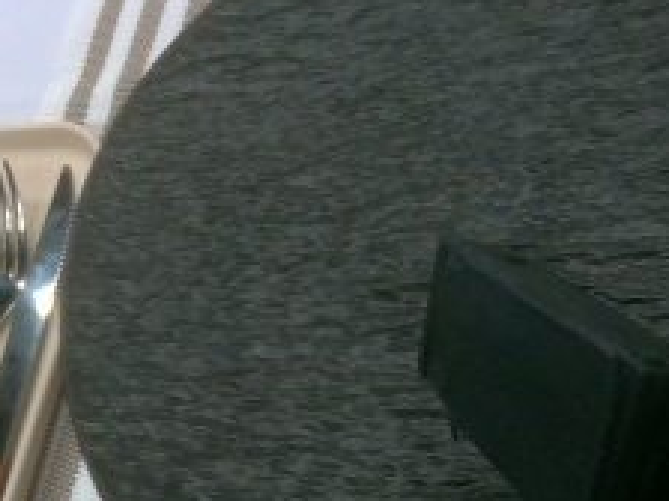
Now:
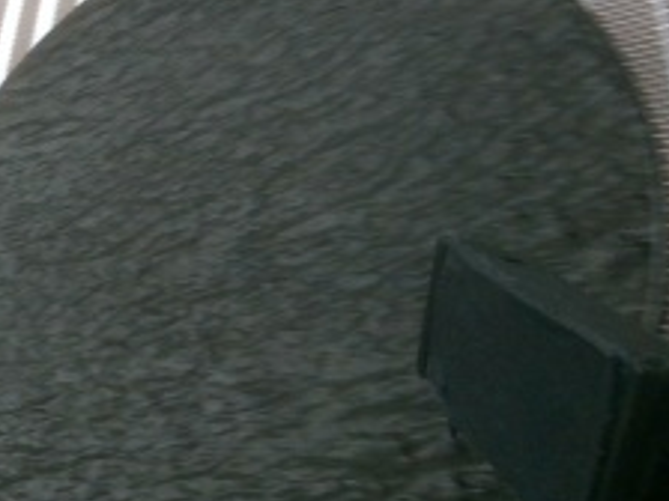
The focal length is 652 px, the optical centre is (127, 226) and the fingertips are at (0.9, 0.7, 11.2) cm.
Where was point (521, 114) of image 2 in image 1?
out of view
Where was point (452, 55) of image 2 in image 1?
out of view
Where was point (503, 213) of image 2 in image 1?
out of view
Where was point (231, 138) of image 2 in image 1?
[508, 111]
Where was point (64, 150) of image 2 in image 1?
[276, 94]
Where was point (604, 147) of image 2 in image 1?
out of view
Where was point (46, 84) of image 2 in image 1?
[261, 16]
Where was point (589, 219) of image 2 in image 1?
out of view
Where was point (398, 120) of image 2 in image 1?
out of view
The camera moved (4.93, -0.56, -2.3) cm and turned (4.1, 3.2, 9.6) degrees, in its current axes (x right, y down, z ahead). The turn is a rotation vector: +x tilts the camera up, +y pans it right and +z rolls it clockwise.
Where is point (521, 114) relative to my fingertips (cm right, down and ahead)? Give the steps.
Match in image 1: out of view, so can't triangulate
Depth by eye ≈ 13.6 cm
Right of the camera = (x - centre x) × depth / focal length = (521 - 127) × 13.6 / 652 = 8.2 cm
Down from the camera = (y - centre y) × depth / focal length = (114 - 226) × 13.6 / 652 = -2.3 cm
Offset = (right, down, depth) - fingertips = (8.2, -2.3, 13.6) - (0.9, 0.7, 11.2) = (7.3, -3.0, 2.4) cm
Would closing now pinch that exact spot? no
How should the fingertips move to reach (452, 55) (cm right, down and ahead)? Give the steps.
Match in image 1: out of view, so can't triangulate
Depth by eye ≈ 15.1 cm
Right of the camera = (x - centre x) × depth / focal length = (452 - 127) × 15.1 / 652 = 7.5 cm
Down from the camera = (y - centre y) × depth / focal length = (55 - 226) × 15.1 / 652 = -4.0 cm
Offset = (right, down, depth) - fingertips = (7.5, -4.0, 15.1) - (0.9, 0.7, 11.2) = (6.6, -4.7, 3.9) cm
Would closing now pinch that exact spot? no
